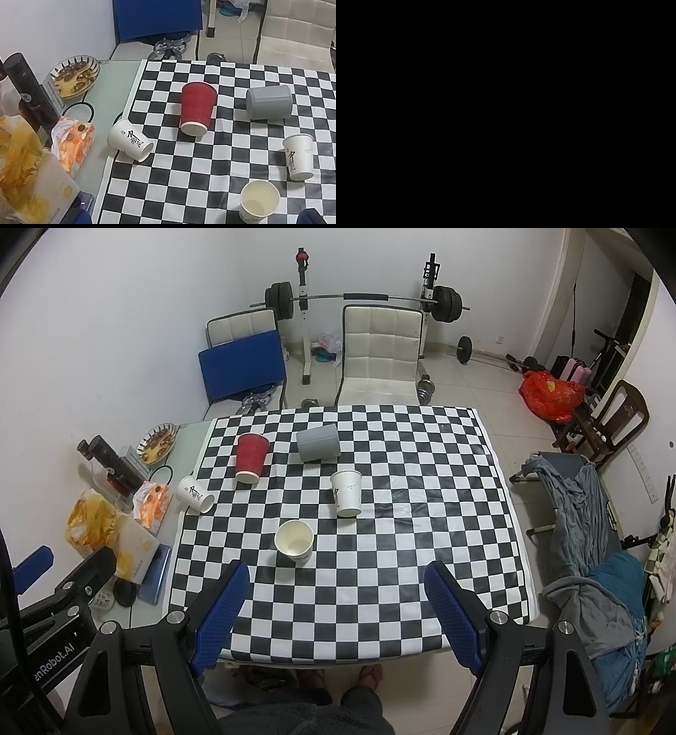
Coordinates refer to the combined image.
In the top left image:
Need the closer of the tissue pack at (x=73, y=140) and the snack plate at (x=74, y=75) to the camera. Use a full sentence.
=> Between the tissue pack at (x=73, y=140) and the snack plate at (x=74, y=75), the one that comes first in depth is the tissue pack.
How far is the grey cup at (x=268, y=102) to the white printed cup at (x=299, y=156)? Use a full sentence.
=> The distance from the grey cup at (x=268, y=102) to the white printed cup at (x=299, y=156) is 0.158 meters.
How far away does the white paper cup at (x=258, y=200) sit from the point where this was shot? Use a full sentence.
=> The estimated depth of the white paper cup at (x=258, y=200) from the camera is 0.506 meters.
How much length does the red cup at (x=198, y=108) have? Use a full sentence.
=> Based on the photo, the length of the red cup at (x=198, y=108) is estimated at 0.138 meters.
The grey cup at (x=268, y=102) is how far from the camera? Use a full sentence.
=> The distance between the lens and the grey cup at (x=268, y=102) is 0.659 meters.
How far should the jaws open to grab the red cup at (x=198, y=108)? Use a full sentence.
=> The real-world width of the red cup at (x=198, y=108) is close to 0.080 meters.
